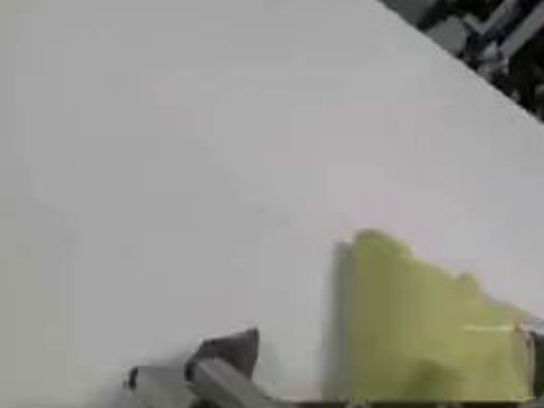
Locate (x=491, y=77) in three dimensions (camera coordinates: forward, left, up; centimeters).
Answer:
(111.5, -40.4, 23.2)

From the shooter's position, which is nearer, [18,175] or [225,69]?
[18,175]

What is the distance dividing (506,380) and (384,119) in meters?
0.19

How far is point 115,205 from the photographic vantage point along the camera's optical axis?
0.24 metres

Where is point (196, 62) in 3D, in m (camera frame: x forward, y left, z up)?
(0.329, 0.037, 0.073)

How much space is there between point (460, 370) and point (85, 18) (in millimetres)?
235

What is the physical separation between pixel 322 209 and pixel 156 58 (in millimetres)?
108

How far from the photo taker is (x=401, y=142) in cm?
40.5

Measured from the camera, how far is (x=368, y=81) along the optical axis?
1.437 ft

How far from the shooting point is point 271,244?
27.0 cm

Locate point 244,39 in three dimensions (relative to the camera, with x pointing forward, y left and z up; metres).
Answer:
(0.374, 0.015, 0.097)

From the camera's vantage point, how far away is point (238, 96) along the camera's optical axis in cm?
33.0

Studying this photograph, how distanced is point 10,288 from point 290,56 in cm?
24.5

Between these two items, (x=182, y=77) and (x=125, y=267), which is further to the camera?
(x=182, y=77)

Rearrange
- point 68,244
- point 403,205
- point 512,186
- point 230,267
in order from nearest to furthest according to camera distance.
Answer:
point 68,244 → point 230,267 → point 403,205 → point 512,186

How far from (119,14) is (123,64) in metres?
0.04

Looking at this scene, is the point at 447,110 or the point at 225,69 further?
the point at 447,110

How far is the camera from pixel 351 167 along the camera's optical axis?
1.145 feet

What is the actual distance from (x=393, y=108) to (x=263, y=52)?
10.8 centimetres

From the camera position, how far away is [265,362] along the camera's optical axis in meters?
0.23

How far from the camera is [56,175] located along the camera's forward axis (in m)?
0.23

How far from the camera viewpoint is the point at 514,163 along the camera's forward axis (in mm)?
502

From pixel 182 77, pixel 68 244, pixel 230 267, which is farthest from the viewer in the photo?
pixel 182 77
